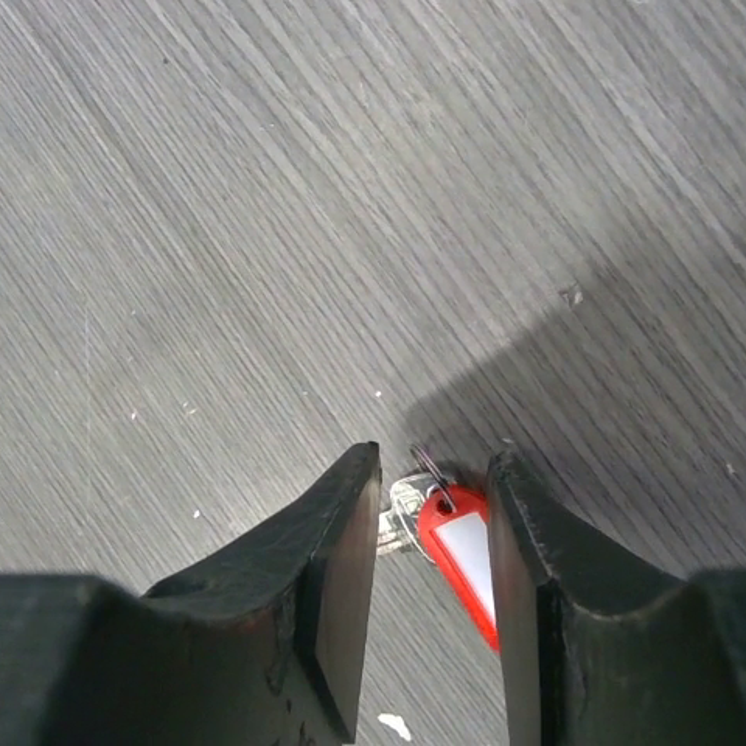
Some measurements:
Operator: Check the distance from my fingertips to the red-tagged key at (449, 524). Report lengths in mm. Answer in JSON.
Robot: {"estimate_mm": 15}
